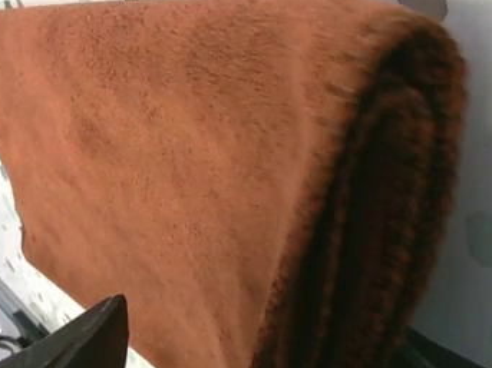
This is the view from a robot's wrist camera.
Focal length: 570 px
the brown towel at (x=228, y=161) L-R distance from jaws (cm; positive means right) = -0.2
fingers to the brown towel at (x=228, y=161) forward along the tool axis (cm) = 2.3
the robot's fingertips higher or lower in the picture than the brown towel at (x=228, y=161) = lower
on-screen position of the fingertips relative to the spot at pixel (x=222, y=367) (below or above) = above
